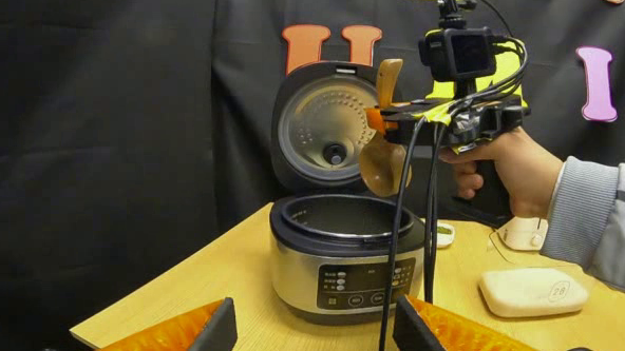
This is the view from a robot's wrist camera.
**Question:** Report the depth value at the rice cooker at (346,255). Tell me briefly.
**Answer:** Around 14.7 inches.

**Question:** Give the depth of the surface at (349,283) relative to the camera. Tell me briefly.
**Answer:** Its depth is about 15.1 inches.

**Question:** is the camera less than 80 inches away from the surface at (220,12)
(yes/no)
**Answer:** yes

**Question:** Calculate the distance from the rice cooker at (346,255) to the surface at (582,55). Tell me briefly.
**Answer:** My estimate is 39.8 inches.

